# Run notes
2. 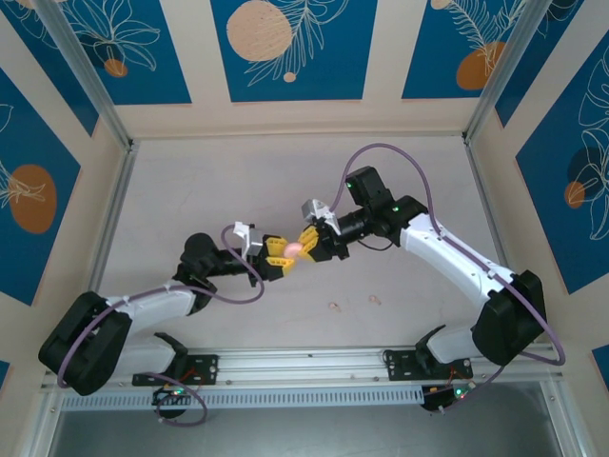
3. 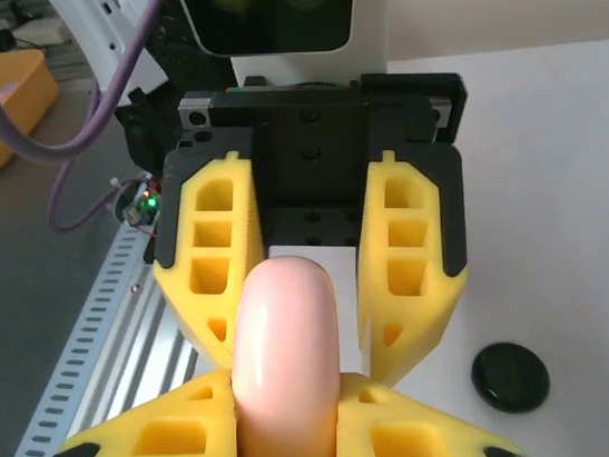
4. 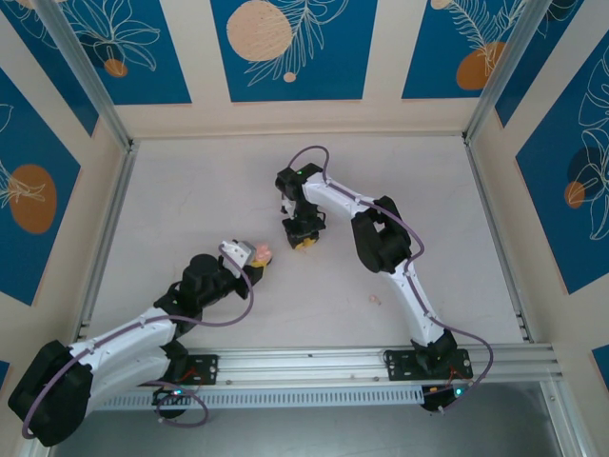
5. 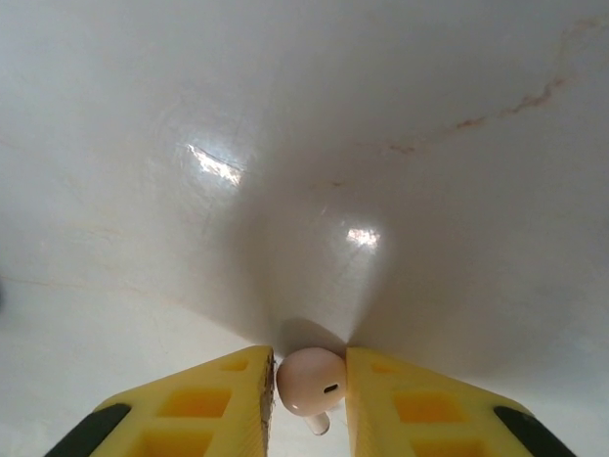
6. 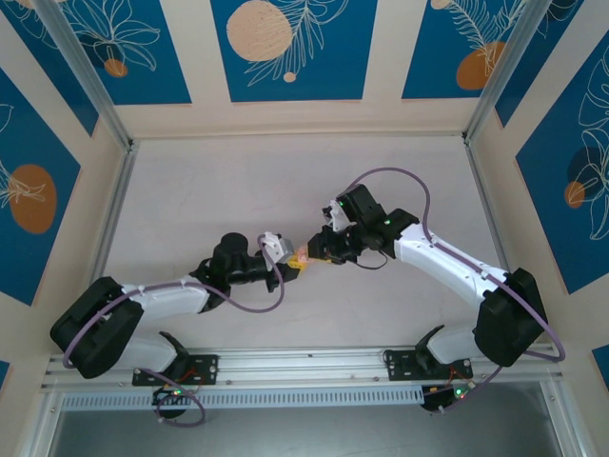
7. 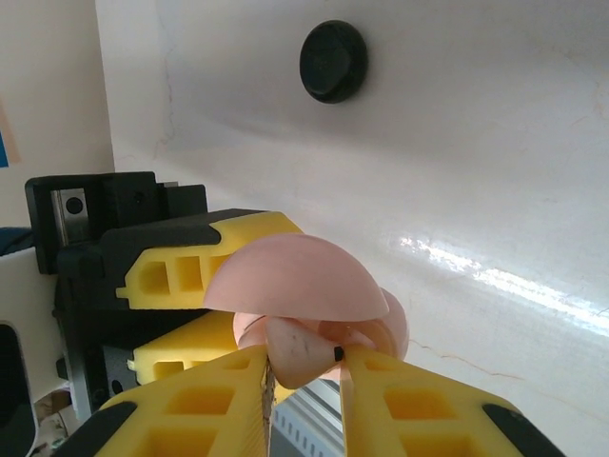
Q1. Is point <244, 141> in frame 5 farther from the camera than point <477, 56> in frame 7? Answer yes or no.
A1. No

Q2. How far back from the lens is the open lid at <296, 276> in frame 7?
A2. 80 mm

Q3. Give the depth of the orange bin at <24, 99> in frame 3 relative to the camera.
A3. 617 mm

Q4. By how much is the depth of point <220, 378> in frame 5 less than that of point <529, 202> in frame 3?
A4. 340 mm

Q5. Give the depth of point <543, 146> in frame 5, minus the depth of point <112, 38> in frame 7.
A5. -431 mm

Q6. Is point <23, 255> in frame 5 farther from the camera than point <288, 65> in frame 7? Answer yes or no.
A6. No

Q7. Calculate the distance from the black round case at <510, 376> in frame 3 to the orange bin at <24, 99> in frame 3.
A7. 696 mm

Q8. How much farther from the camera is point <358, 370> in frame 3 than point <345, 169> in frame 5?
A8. 273 mm

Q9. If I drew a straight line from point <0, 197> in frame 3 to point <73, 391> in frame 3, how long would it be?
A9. 336 mm

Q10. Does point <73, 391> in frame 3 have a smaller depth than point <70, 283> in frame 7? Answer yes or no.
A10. No

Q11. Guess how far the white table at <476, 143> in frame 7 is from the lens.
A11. 198 mm

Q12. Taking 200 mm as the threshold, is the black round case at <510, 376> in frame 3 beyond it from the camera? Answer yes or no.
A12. Yes

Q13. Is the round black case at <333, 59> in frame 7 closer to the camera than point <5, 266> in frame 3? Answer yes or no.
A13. Yes

